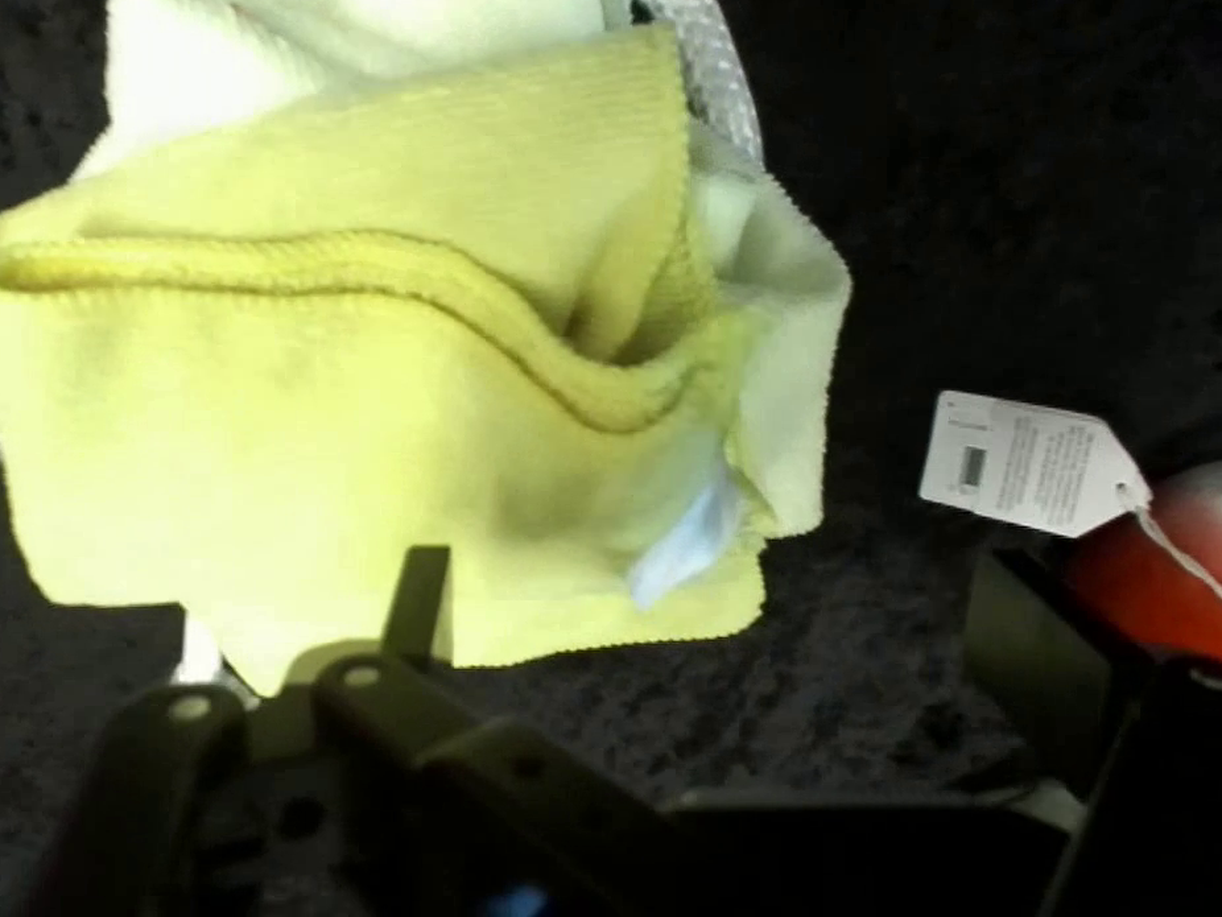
**Question:** How far apart, point to point, are the tag seen at (1029, 463) and the yellow cloth seen at (320, 426), in inches?
**Answer:** 7 inches

**Question:** With the gripper opened to 2.6 inches, will the tag seen at (1029, 463) fit between the fingers? Reply YES or NO.
**Answer:** YES

**Question:** Depth estimate for the tag seen at (1029, 463), please. Answer in inches.
**Answer:** 10 inches

